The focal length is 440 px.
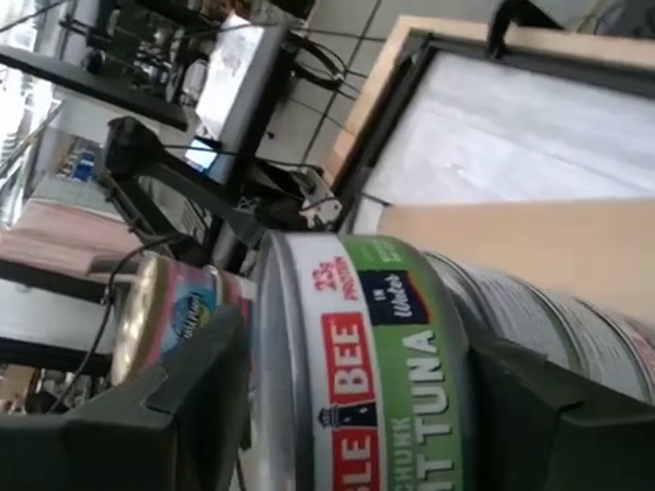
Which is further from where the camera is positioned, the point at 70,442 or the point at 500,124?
the point at 500,124

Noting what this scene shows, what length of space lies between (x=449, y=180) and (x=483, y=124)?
3.15 inches

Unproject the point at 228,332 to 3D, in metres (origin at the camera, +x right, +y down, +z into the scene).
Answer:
(-0.020, 0.018, 0.088)

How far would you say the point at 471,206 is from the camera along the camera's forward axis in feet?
1.15

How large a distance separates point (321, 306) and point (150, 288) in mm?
203

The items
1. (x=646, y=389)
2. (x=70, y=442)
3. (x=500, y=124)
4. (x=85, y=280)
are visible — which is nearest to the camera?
(x=70, y=442)

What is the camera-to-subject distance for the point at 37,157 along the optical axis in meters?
3.45

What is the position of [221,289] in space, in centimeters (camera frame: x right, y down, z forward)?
(-6.9, 2.9, 28.5)

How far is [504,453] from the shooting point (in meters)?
0.08

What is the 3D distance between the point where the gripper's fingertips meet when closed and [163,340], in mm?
170

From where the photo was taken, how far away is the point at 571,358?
124 mm

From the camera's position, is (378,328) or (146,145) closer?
(378,328)

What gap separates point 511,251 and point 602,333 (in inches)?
6.77

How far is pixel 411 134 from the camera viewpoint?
700mm

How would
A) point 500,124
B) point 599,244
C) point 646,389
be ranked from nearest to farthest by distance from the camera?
1. point 646,389
2. point 599,244
3. point 500,124

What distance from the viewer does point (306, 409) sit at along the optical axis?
0.250 ft

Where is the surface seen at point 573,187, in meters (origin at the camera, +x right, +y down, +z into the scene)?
(0.240, -0.057, 0.451)

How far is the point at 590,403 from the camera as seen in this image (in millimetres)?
64

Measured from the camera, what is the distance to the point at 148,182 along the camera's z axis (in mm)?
698

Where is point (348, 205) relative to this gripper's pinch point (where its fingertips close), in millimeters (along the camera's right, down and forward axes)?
(34, -89, 673)

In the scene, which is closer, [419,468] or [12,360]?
[419,468]

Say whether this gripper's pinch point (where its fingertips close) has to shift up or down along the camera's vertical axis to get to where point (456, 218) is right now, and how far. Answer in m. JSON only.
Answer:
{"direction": "up", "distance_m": 0.040}

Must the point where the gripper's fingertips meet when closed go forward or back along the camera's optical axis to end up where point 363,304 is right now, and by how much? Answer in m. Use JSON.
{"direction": "back", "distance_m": 0.025}

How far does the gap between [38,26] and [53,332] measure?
6.872 feet

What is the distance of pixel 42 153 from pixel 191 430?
165.01 inches

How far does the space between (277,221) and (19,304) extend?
3.18 meters

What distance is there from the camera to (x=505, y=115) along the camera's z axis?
0.55 meters
